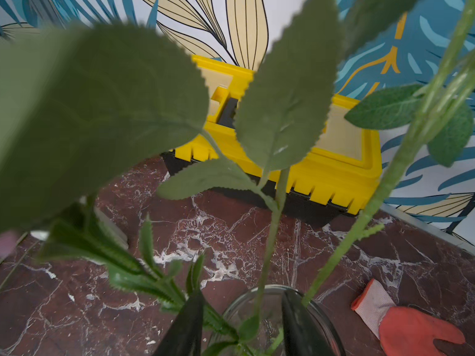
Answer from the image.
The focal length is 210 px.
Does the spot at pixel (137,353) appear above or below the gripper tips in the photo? The spot at pixel (137,353) appears below the gripper tips in the photo.
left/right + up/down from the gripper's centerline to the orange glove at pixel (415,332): The lateral and vertical move bringing the gripper in line with the orange glove at pixel (415,332) is 11 inches to the right and 11 inches down.
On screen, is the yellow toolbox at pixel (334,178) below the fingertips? No.
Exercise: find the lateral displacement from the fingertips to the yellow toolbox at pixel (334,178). Measured left/right from the fingertips, the yellow toolbox at pixel (334,178) sits 5 inches to the right.
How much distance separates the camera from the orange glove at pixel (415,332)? From where the picture was taken, the orange glove at pixel (415,332) is about 13 inches away.
